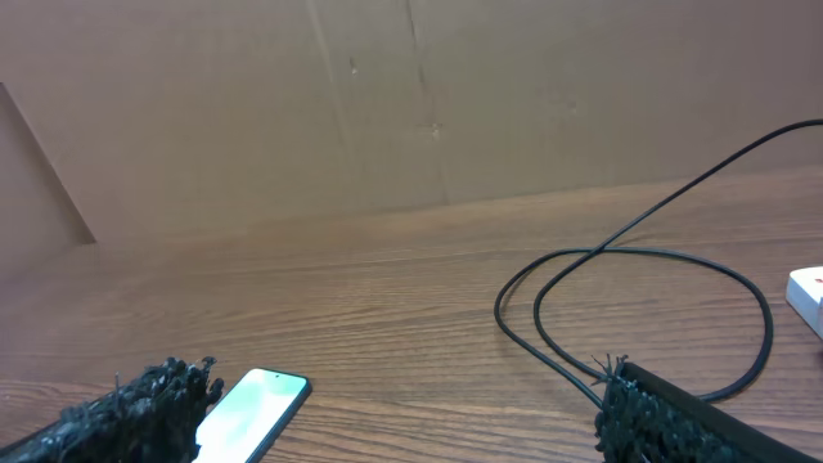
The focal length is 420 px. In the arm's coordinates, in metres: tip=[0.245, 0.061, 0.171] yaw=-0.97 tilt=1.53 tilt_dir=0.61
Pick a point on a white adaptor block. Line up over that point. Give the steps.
White adaptor block: pixel (804, 290)
Going straight down, the gripper lands: below the image
Offset right in the image ≈ 0.254 m
Offset up in the image ≈ 0.180 m
Image right, in the arm's axes = (cos(yaw), sin(yaw)) = (cos(-0.97), sin(-0.97)) = (0.565, -0.825)
Image up, in the arm's axes = (-sin(yaw), cos(yaw)) = (0.825, 0.565)
Move = offset right × image right + offset up × image up = 0.254 × (0.565, -0.825) + 0.180 × (0.825, 0.565) = (0.292, -0.108) m
Target = tip + move = (0.245, 0.061) + (0.292, -0.108) = (0.537, -0.047) m
Distance to move = √(0.292² + (-0.108)²) = 0.311 m
Lined up already (within 0.02 m)? 0.311 ≥ 0.02, so no
